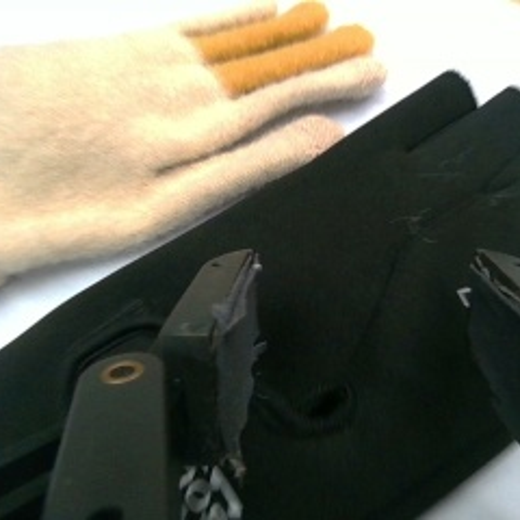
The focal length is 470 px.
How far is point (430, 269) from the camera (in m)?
0.13
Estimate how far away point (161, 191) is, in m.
0.14
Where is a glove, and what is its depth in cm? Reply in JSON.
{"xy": [68, 146], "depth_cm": 13.7}
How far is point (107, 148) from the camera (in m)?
0.14
